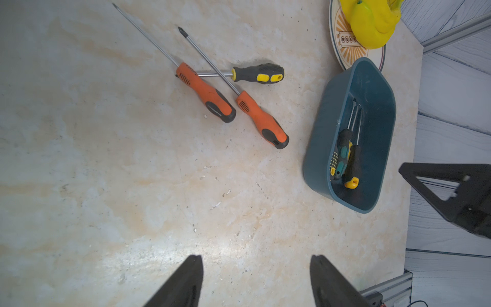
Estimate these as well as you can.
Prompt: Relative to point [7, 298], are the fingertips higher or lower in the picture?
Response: higher

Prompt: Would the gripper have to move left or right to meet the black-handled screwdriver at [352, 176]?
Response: right

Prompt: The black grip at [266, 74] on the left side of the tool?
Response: no

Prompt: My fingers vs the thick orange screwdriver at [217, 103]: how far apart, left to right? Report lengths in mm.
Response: left by 41 mm

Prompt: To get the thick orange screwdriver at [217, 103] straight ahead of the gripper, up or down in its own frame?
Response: up

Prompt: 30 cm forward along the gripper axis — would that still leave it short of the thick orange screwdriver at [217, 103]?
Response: no

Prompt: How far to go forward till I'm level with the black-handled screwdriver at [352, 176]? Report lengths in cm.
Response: 22.3 cm

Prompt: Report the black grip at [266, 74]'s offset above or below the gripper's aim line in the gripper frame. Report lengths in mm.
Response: up by 81 mm

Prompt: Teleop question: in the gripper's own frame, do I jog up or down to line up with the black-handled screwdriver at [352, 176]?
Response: down

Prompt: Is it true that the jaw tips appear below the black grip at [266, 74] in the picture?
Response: yes

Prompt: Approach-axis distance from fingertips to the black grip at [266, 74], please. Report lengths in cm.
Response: 21.4 cm

